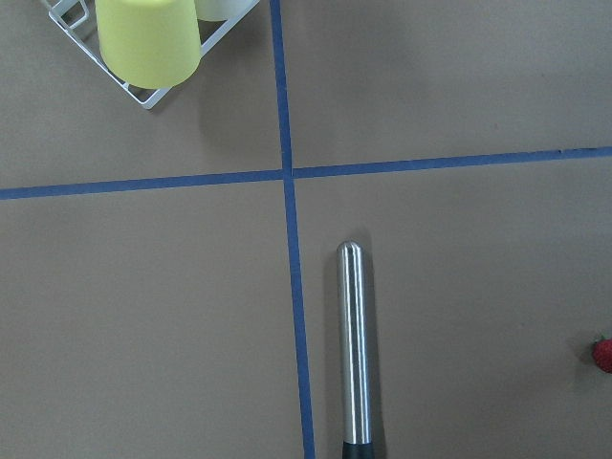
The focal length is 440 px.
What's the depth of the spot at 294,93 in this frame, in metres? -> ~0.433 metres
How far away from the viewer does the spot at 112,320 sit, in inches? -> ~16.1 inches
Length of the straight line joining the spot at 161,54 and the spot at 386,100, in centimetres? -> ~21.5 centimetres
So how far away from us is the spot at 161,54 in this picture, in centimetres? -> ~32.1 centimetres
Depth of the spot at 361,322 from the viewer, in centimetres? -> ~39.9 centimetres
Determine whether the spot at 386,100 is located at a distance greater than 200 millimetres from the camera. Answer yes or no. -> yes
